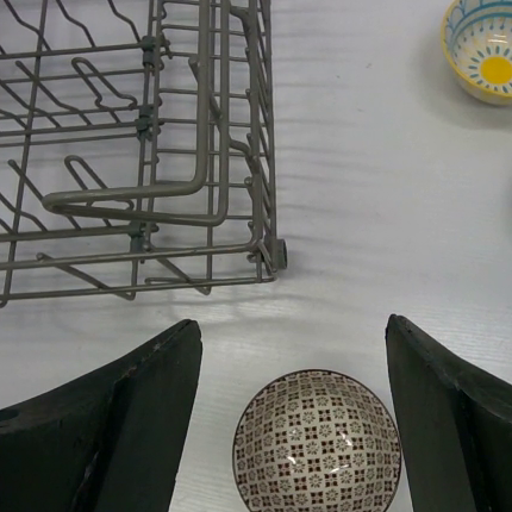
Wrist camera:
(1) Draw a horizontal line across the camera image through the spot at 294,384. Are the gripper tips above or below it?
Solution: above
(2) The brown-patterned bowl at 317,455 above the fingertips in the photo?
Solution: no
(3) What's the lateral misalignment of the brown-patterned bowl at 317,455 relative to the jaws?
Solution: 0.4 inches right
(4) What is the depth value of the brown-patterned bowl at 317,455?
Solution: 14.5 inches
